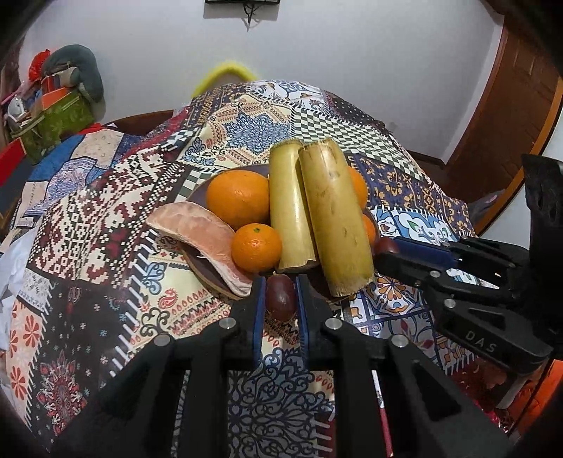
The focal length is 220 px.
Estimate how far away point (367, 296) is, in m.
0.171
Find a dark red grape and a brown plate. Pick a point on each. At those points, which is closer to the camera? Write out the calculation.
Dark red grape: at (280, 298), depth: about 11.0 cm
Brown plate: at (208, 271), depth: about 14.9 cm
Compare the depths: 11.0 < 14.9
Closer: dark red grape
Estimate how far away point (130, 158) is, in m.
0.220
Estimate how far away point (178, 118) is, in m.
0.423
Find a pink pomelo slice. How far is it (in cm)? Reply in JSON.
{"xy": [200, 232], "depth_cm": 15.0}
